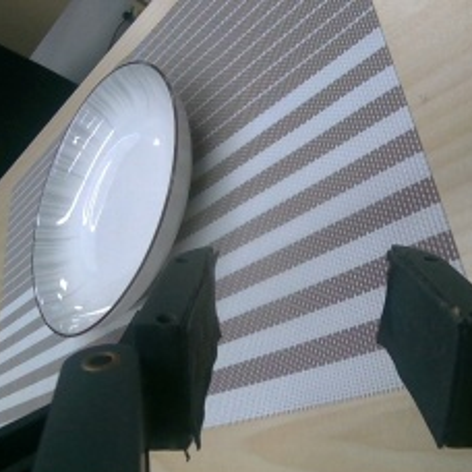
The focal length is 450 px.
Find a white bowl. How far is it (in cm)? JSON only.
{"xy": [119, 177], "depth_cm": 33.5}
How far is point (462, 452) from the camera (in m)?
0.14
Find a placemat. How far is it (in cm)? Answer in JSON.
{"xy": [313, 191], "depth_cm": 20.6}
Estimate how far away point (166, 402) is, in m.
0.08
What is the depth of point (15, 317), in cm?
42.4
